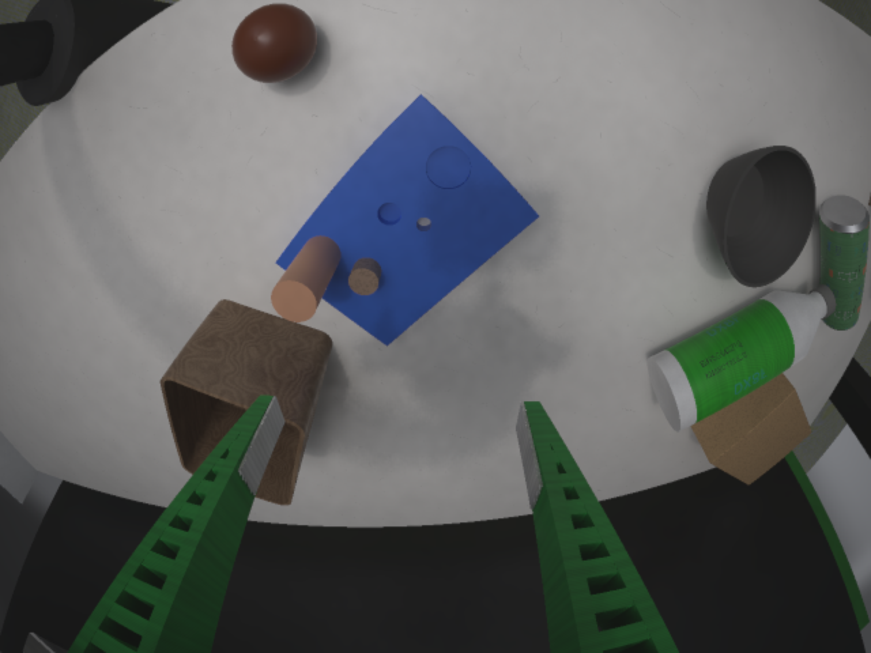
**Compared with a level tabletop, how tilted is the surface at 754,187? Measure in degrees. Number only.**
0

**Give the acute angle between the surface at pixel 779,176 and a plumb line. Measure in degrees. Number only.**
26

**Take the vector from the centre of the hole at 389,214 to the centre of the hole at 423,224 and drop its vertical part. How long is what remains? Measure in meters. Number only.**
0.02

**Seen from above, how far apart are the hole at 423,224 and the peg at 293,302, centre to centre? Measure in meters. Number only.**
0.06

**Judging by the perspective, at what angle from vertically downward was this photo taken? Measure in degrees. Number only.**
36

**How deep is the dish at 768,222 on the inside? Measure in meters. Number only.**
0.04

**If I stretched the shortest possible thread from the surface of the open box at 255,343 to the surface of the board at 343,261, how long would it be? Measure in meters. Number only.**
0.03

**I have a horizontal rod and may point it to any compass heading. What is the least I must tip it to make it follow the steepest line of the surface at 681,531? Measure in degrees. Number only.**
90

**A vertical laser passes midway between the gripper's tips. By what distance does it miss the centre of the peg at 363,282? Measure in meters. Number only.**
0.04

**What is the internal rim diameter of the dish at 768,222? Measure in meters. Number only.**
0.09

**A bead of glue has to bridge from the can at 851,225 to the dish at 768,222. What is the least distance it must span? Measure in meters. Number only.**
0.06

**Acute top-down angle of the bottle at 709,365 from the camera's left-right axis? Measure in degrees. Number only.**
29

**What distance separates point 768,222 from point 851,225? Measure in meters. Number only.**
0.09

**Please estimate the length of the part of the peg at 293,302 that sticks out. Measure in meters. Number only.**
0.06

